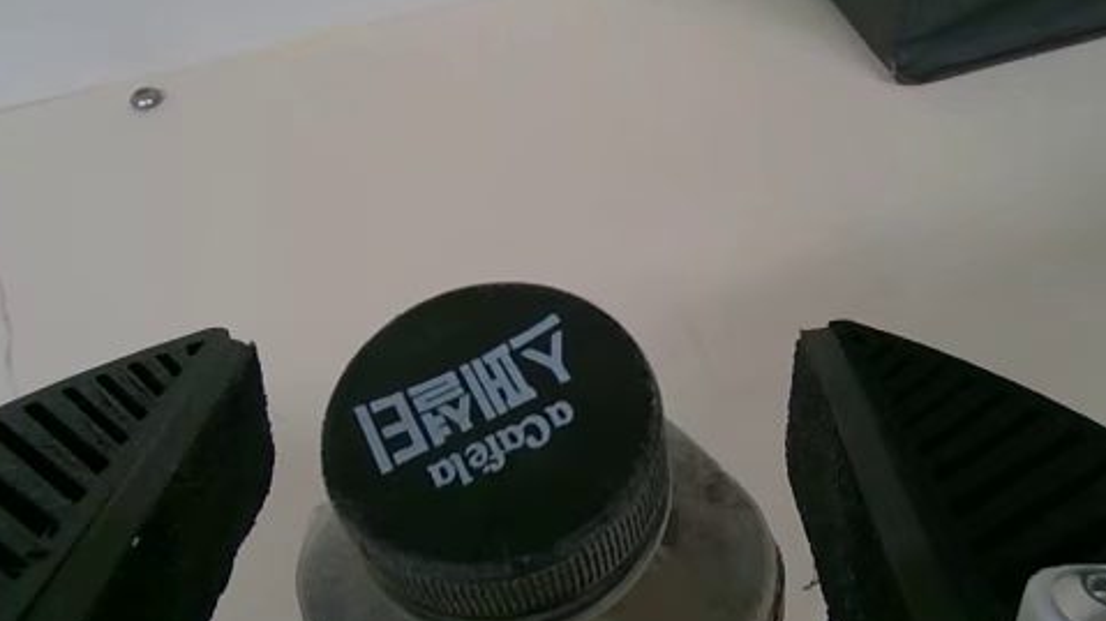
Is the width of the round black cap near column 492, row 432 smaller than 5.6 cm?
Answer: yes
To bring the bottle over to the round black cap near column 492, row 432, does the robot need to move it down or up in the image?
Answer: up
